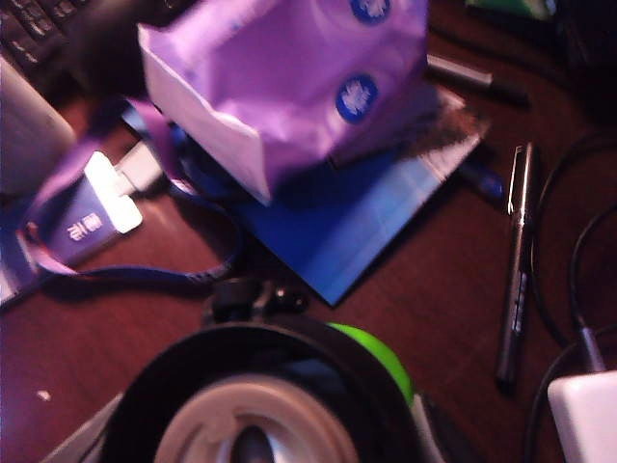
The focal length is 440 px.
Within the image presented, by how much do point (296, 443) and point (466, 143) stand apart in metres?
0.219

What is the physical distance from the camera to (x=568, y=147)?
0.266 metres

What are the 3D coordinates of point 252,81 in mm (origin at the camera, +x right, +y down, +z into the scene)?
(-29, -70, 208)

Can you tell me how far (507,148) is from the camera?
0.270 meters

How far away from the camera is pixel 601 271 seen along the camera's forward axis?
236 millimetres

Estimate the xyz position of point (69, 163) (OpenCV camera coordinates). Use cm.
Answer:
(-15.9, -4.3, 28.7)

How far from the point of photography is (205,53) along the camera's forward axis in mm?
201

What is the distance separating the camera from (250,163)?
215mm

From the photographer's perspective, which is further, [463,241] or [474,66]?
[474,66]

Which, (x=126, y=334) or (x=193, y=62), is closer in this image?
(x=193, y=62)

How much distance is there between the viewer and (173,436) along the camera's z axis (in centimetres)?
8.4

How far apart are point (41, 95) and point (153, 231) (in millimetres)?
135

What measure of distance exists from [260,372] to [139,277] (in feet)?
0.649

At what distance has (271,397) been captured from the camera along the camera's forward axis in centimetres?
8.2

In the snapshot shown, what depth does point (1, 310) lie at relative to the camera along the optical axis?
0.876ft

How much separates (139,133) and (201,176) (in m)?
0.066

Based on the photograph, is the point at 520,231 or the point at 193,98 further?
the point at 520,231

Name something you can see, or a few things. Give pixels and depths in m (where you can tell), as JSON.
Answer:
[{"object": "pen", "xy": [513, 280], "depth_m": 0.233}, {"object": "cap", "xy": [258, 406], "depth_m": 0.082}, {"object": "purple tissue pack", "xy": [290, 81], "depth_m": 0.217}, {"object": "blue booklet", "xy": [362, 227], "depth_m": 0.252}, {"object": "apple", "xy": [385, 362]}]
